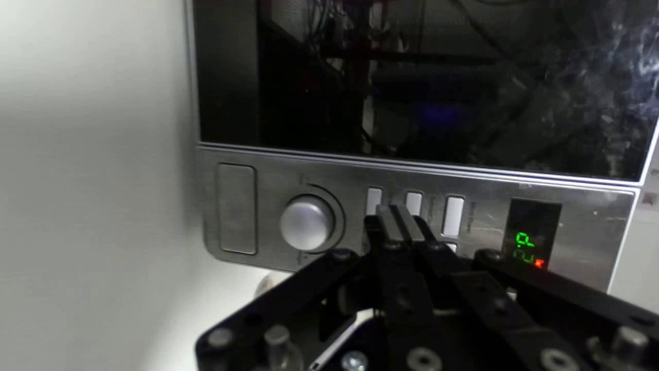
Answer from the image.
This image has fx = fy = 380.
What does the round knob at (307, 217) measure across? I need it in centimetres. 3.3
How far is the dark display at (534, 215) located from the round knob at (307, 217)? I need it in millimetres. 123
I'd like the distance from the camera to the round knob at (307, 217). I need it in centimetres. 22.0
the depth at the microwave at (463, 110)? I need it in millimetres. 195
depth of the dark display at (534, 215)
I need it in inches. 7.9
